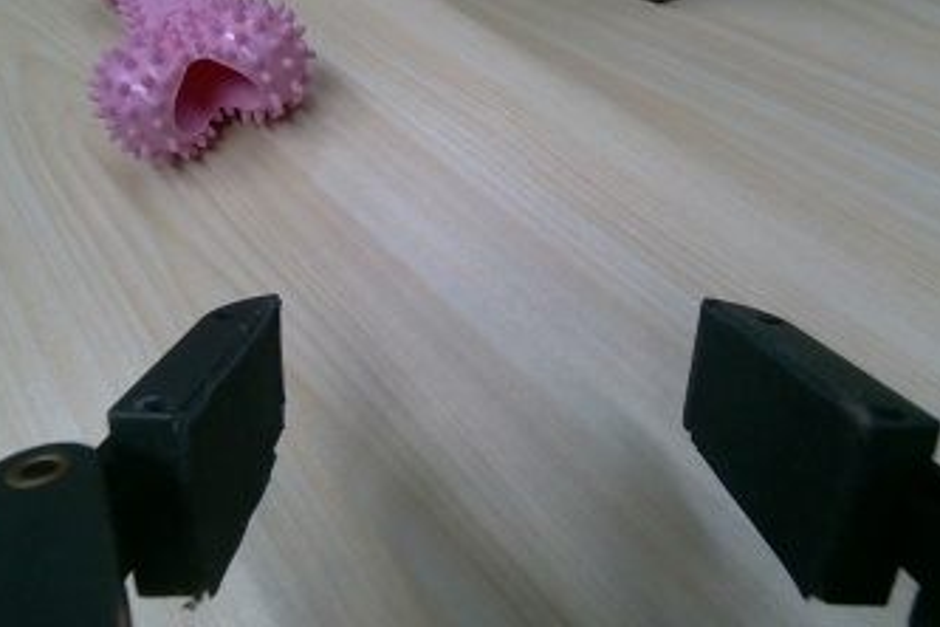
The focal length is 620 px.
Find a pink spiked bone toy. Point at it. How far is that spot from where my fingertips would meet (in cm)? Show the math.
Where the fingertips would meet: pixel (473, 323), depth ≈ 11.2 cm
Pink spiked bone toy: pixel (213, 57), depth ≈ 15.6 cm
Ahead = object depth - fingertip depth = 15.6 - 11.2 = 4.4 cm
Right of the fingertips ≈ -6.3 cm
Down from the fingertips ≈ -6.5 cm
Straight-line distance = sqrt(ahead^2 + right^2 + down^2) = sqrt(4.4^2 + (-6.3)^2 + (-6.5)^2) = 10.1 cm
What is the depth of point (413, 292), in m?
0.14
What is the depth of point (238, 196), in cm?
16.6
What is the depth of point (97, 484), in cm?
5.8
